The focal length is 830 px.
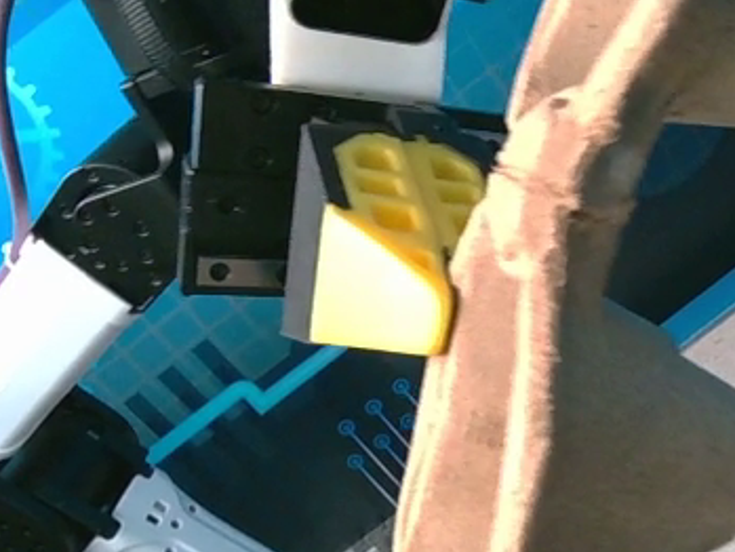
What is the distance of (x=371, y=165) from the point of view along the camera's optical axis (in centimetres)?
20.7

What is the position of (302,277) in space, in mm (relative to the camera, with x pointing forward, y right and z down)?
(200, -15, 0)

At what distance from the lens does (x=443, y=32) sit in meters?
0.23

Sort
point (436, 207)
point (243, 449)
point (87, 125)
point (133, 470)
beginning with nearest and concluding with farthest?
point (436, 207) → point (133, 470) → point (87, 125) → point (243, 449)

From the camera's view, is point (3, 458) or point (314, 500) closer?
point (3, 458)

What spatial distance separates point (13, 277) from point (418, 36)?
10.30 inches

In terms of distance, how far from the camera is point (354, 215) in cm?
18.1

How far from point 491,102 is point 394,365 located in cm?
28.4

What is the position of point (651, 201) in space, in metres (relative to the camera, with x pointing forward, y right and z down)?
(0.858, 0.303, -0.080)

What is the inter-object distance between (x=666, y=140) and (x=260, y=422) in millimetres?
513

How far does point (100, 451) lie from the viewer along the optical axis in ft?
1.70

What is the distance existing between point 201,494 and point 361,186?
0.75m

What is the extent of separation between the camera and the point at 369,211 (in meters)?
0.18

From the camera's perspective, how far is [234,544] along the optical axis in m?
0.54

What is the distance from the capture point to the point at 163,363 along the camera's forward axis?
826 millimetres

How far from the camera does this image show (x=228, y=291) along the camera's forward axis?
253 millimetres

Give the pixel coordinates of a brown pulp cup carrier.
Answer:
(519, 298)

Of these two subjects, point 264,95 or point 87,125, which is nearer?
point 264,95
